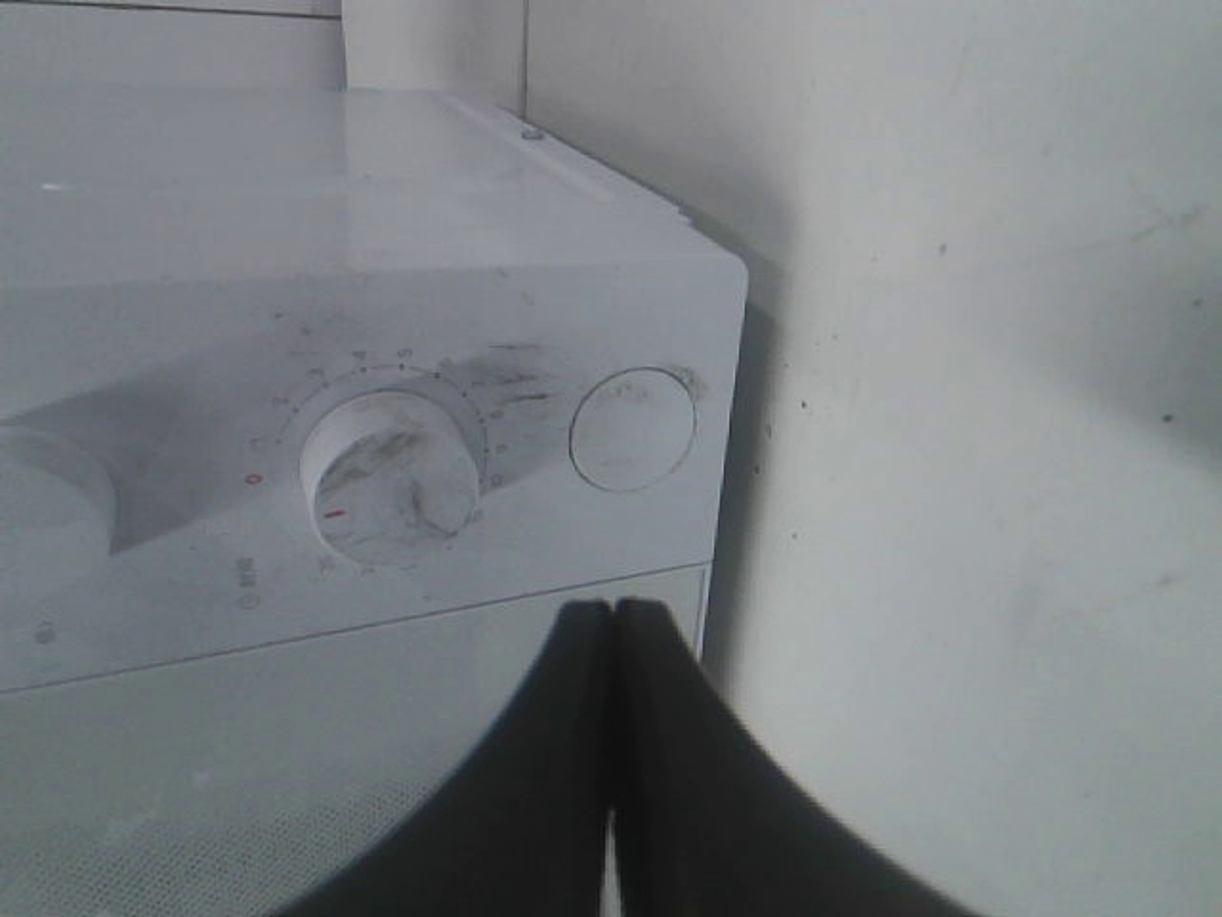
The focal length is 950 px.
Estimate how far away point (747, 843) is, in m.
0.068
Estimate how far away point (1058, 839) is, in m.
0.187
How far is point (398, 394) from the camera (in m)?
0.213
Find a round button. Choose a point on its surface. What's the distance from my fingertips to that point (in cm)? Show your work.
Where the fingertips would meet: at (612, 669), depth: about 12.0 cm
Round button: at (632, 430), depth: about 24.5 cm
Ahead = object depth - fingertip depth = 24.5 - 12.0 = 12.5 cm
Right of the fingertips: about 0.5 cm
Down from the fingertips: about -2.9 cm
Straight-line distance = sqrt(ahead^2 + right^2 + down^2) = sqrt(12.5^2 + 0.5^2 + (-2.9)^2) = 12.8 cm
